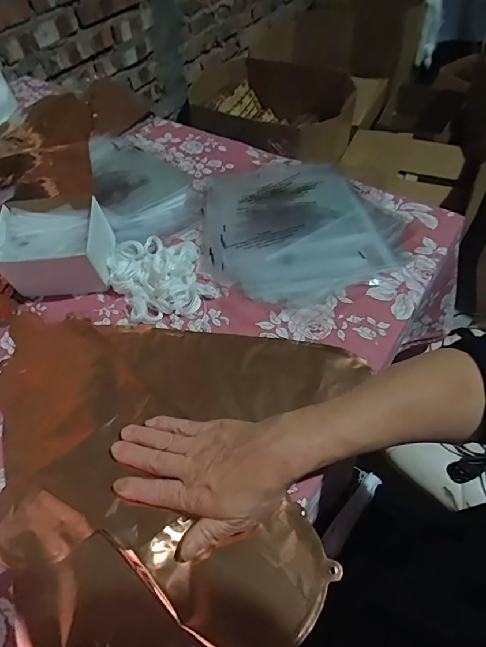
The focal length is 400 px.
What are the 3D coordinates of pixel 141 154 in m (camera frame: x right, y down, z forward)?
(-0.173, -0.286, 0.678)

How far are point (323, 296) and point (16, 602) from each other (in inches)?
16.41

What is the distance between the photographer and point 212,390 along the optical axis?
1.374 feet

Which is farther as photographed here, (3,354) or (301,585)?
(3,354)

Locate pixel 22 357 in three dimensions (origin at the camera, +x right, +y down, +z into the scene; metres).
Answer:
(-0.254, 0.039, 0.462)

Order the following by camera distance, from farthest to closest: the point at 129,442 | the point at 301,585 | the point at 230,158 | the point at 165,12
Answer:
the point at 165,12 → the point at 230,158 → the point at 129,442 → the point at 301,585

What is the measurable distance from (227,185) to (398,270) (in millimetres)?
292

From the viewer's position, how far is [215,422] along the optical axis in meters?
0.38

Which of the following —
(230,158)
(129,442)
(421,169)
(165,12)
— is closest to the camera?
(129,442)

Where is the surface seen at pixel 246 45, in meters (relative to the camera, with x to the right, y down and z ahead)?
(0.015, -1.093, 1.570)

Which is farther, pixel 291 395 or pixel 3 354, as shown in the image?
pixel 3 354

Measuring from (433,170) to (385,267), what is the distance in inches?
45.48

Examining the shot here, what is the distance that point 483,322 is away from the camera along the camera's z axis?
0.80 m

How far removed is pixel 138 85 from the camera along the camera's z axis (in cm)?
126.8

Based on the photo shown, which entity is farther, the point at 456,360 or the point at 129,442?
the point at 129,442

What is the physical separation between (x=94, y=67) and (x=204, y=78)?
17.50 inches

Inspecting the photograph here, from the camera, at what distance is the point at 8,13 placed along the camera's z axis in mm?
905

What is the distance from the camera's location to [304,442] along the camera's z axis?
12.87 inches

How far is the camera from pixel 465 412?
32.5 cm

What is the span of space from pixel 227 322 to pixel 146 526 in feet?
0.75

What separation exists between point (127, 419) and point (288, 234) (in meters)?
0.31

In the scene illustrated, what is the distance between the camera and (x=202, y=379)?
424mm

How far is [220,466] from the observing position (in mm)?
342
